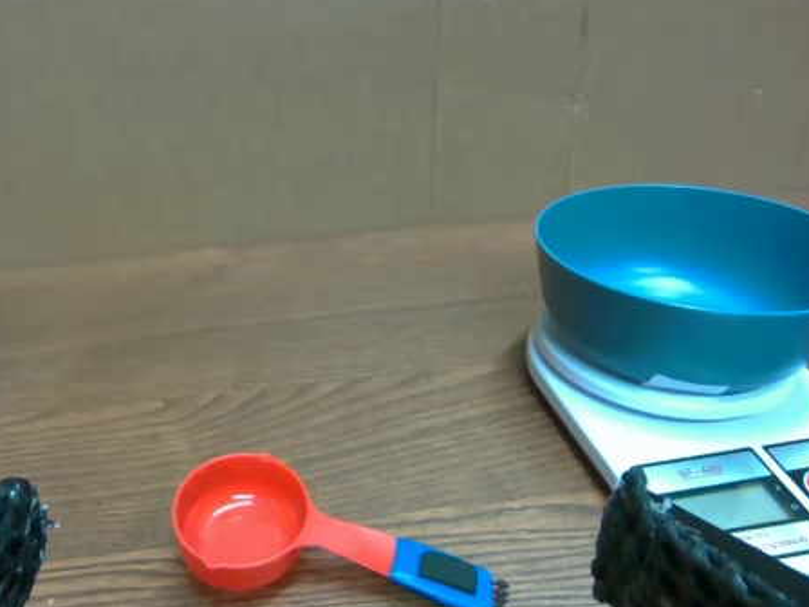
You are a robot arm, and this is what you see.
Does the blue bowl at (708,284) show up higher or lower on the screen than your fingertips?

The blue bowl at (708,284) is higher in the camera image.

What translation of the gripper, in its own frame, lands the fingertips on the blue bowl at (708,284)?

It's 249mm to the right, 85mm down and 280mm forward.

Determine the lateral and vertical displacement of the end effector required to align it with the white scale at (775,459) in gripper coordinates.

You'd move 223mm to the right and 125mm down.

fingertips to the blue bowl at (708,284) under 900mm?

yep

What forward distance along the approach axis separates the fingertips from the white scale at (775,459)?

About 156mm along the axis.

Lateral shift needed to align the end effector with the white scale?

Approximately 223mm to the right.

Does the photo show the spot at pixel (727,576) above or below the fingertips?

In the photo, the spot at pixel (727,576) is below the fingertips.

